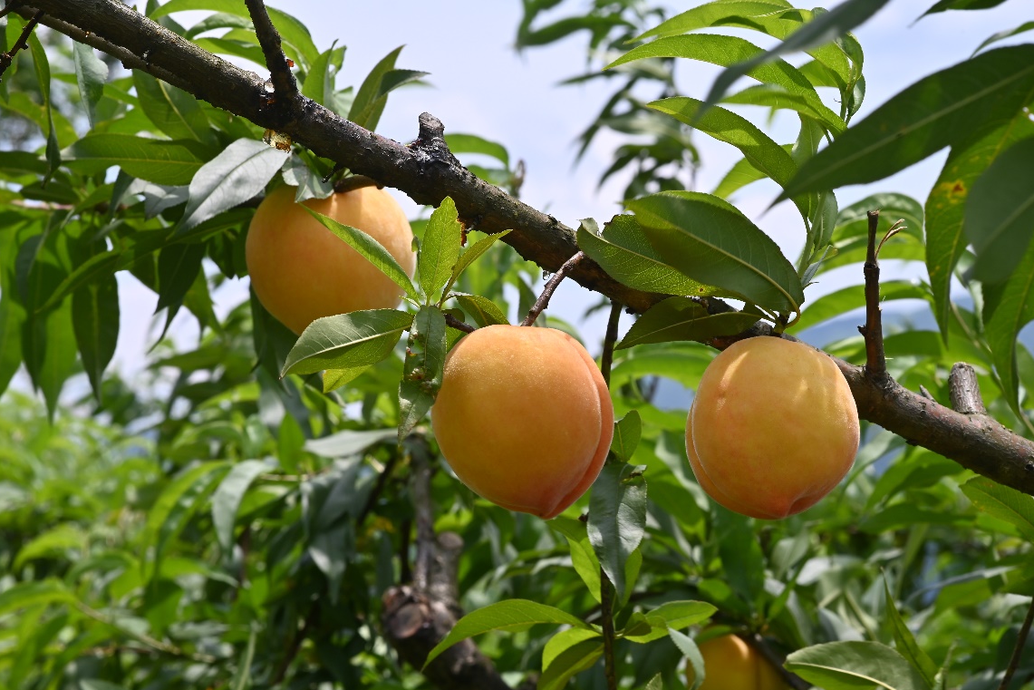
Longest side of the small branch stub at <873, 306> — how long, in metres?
I'd put the small branch stub at <873, 306> at 0.066 metres.
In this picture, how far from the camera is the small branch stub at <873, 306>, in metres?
0.559 metres.
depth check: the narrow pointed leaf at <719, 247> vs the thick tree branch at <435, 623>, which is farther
The thick tree branch.
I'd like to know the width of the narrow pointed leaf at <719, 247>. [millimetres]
Best guess: 29 millimetres.
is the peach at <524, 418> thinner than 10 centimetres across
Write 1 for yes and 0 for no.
1
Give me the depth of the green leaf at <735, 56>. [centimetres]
That's 59.9 centimetres.
